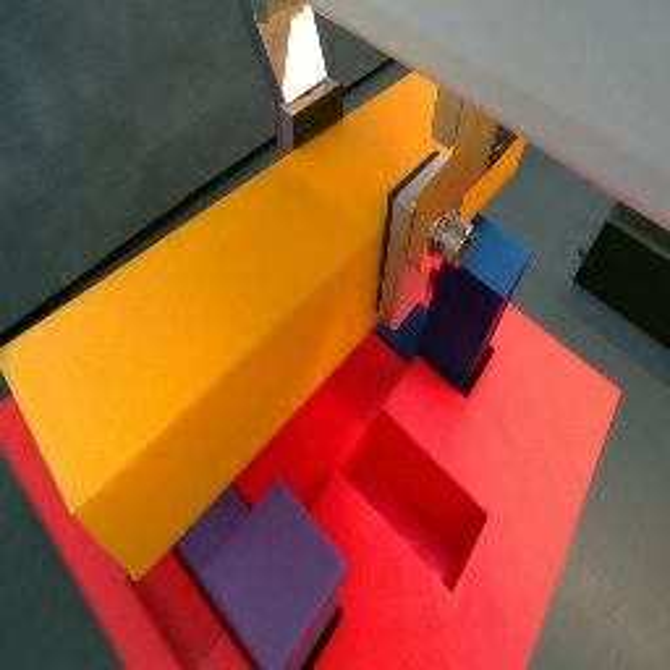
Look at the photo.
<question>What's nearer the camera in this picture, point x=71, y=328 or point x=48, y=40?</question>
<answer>point x=71, y=328</answer>
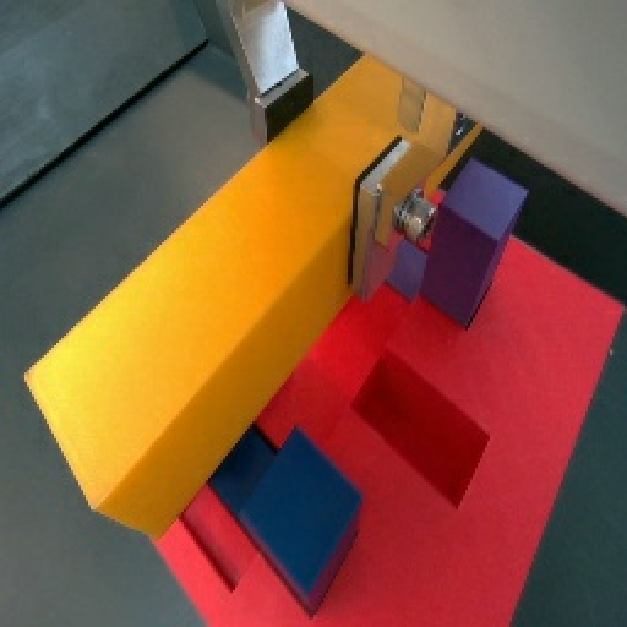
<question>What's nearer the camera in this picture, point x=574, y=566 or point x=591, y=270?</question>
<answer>point x=574, y=566</answer>
